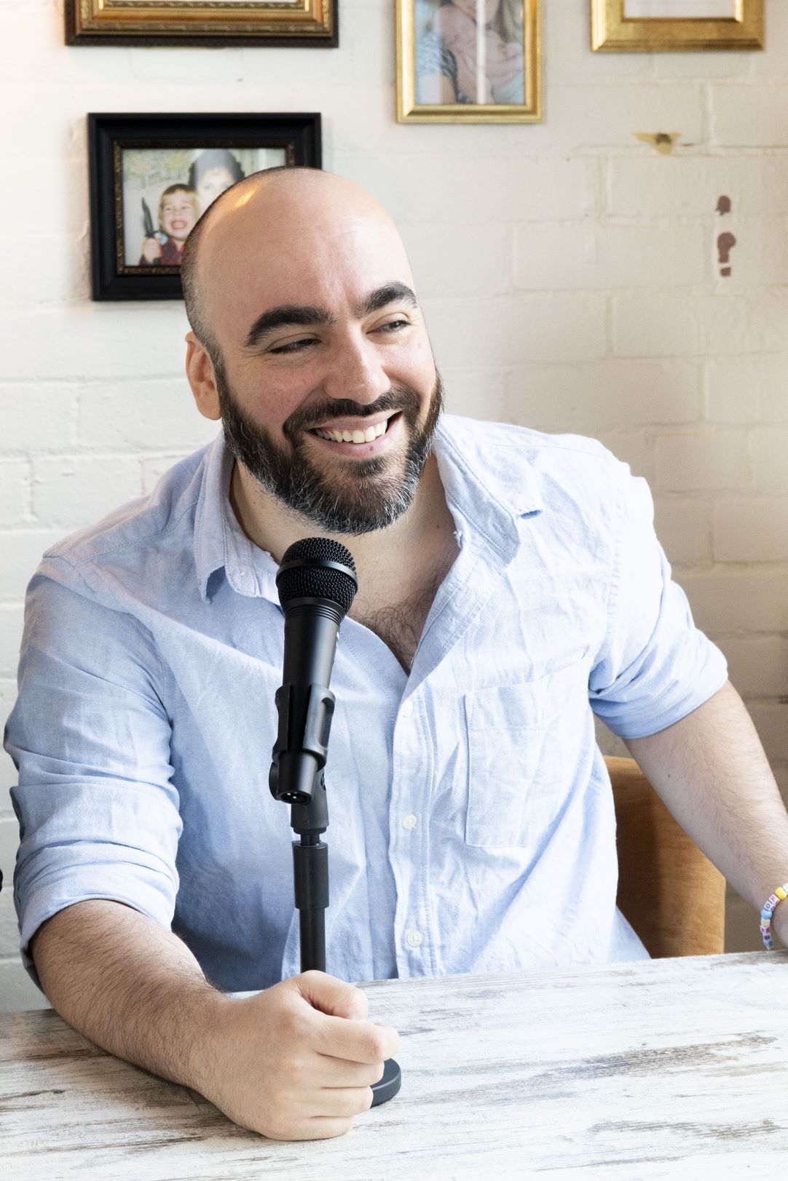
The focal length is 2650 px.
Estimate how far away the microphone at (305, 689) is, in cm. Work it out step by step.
Opposite edges: (318, 538), (308, 803)
True size across the line of sight ~ 20.0 cm
Size in pixels = sqrt((318 - 308)**2 + (803 - 538)**2) = 265 px
Distance = focal length * true size / size in pixels = 2650 * 20.0 / 265 = 200.0 cm
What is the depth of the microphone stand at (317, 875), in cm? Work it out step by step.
Opposite edges: (299, 684), (373, 1106)
True size across the line of sight ~ 32.7 cm
Size in pixels = sqrt((373 - 299)**2 + (1106 - 684)**2) = 428 px
Distance = focal length * true size / size in pixels = 2650 * 32.7 / 428 = 202.5 cm
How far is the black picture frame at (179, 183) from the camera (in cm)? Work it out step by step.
Opposite edges: (88, 165), (322, 165)
True size across the line of sight ~ 25.3 cm
Size in pixels = 322 - 88 = 234 px
Distance = focal length * true size / size in pixels = 2650 * 25.3 / 234 = 286.5 cm
